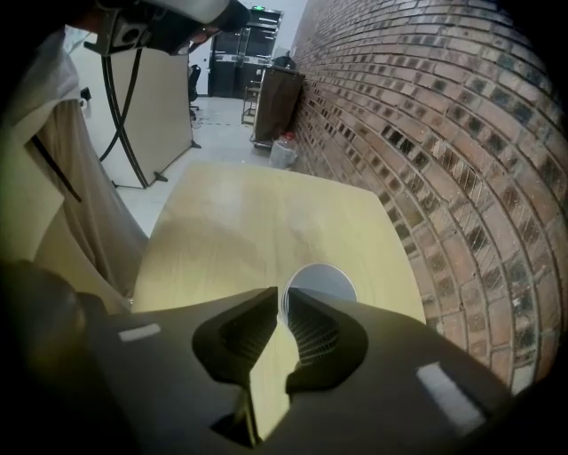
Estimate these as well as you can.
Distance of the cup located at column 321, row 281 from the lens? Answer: Its depth is about 13.4 cm.
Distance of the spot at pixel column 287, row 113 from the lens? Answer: Its depth is about 127.6 cm.
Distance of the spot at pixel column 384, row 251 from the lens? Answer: Its depth is about 29.5 cm.
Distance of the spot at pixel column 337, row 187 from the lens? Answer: Its depth is about 38.6 cm.
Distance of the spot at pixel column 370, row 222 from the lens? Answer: Its depth is about 34.1 cm.
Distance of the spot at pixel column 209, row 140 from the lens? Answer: Its depth is about 158.0 cm.
